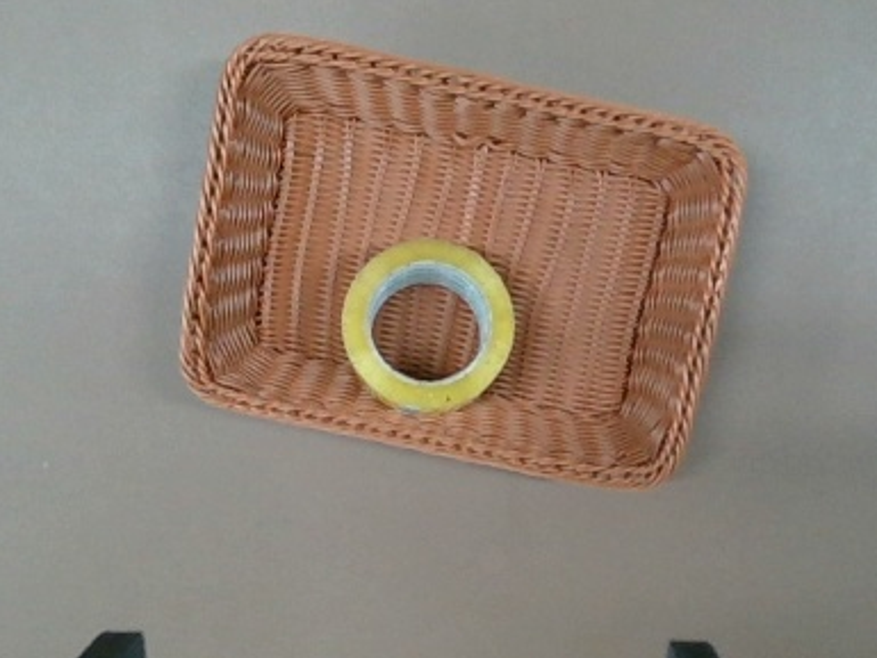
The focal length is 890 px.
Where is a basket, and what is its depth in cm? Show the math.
Position in the image: (456, 449)
Edge pixels: (199, 209), (716, 319)
Span in pixels = √((716 - 199)² + (319 - 209)²) = 529 px
True span ≈ 31.2 cm
Depth = focal length · true span / span in pixels = 890 · 31.2 / 529 = 52.5 cm
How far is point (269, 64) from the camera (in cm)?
50.7
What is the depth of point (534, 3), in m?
0.555
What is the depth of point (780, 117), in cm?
56.5
